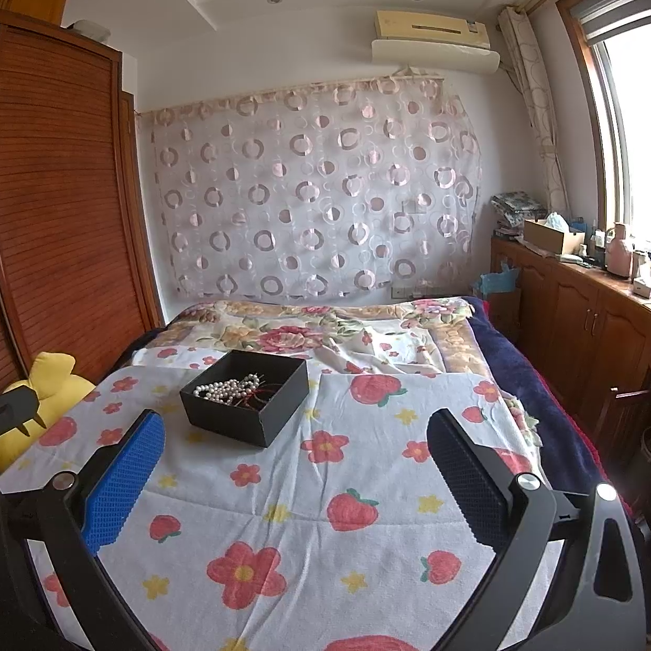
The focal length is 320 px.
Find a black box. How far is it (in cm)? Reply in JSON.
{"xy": [246, 424], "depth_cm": 35.7}
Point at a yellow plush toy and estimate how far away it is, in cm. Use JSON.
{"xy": [60, 389], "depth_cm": 65.4}
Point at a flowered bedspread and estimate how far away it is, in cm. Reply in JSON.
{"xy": [334, 538], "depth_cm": 24.1}
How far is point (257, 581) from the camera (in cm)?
20.4
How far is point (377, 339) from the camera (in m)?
1.15
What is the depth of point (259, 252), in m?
2.19
